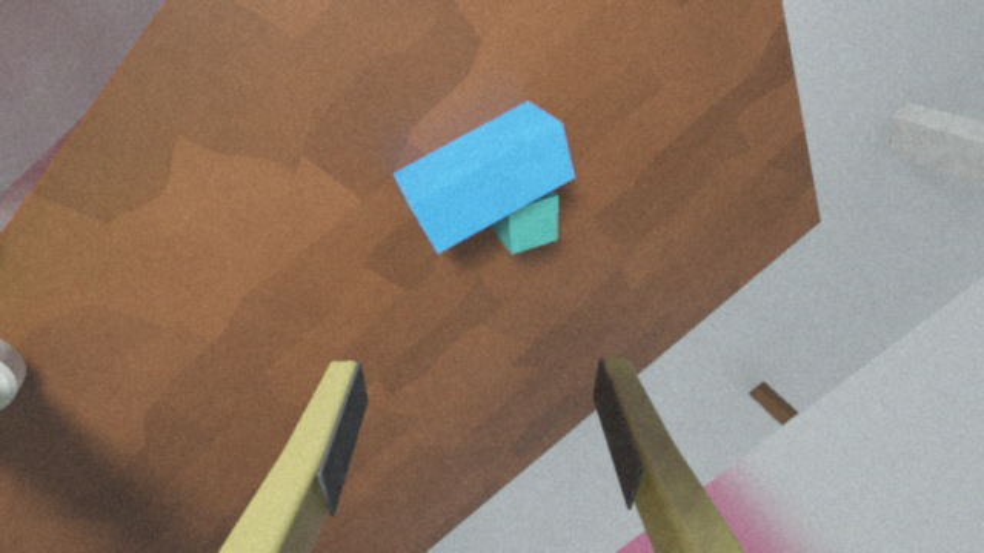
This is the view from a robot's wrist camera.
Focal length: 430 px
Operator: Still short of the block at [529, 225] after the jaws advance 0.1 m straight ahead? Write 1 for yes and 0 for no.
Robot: 1
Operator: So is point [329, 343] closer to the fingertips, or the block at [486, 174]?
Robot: block at [486, 174]
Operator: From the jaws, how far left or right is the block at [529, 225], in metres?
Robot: right by 0.045
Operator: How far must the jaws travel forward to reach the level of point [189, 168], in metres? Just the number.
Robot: 0.213
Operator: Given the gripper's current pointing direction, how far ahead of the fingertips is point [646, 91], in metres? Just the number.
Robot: 0.345
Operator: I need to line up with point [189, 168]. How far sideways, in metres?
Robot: left by 0.205
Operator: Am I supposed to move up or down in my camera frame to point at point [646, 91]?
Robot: up
